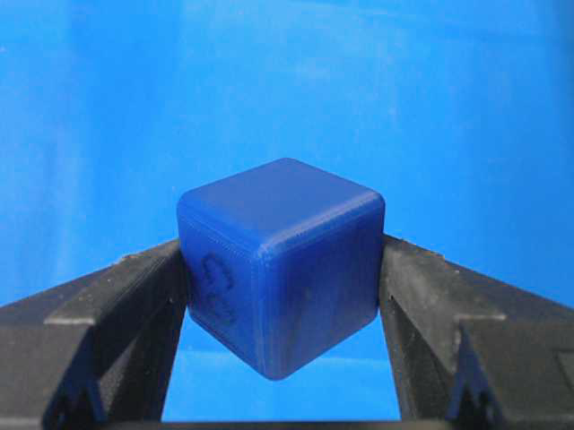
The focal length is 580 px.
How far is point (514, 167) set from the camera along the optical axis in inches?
17.59

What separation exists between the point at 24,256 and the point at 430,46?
1.125ft

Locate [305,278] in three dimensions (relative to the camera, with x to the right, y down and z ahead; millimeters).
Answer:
(5, 12, 129)

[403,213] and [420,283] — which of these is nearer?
[420,283]

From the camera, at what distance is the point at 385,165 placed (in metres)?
0.44

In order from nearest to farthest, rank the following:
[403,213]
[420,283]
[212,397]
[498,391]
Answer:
1. [498,391]
2. [420,283]
3. [212,397]
4. [403,213]

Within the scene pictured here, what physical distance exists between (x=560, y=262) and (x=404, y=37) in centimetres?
21.2

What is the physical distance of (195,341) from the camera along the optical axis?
376 millimetres

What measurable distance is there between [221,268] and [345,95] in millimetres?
340

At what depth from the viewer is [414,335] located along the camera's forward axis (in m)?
0.13

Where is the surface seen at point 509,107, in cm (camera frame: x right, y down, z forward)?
(17.9, -9.1, 46.0)

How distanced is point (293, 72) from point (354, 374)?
9.07 inches

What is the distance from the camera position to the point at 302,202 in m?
0.14

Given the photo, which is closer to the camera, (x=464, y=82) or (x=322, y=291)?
(x=322, y=291)

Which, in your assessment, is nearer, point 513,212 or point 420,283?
point 420,283

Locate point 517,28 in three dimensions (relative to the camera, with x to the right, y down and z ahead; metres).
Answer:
(0.193, -0.160, 0.479)

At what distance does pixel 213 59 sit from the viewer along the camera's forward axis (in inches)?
17.59

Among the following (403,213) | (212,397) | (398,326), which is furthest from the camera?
(403,213)

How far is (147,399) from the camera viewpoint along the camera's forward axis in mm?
121

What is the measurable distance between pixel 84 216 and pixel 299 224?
304mm

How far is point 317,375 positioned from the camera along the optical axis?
382 millimetres

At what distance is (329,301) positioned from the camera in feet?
0.45

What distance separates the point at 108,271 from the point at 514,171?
395 millimetres
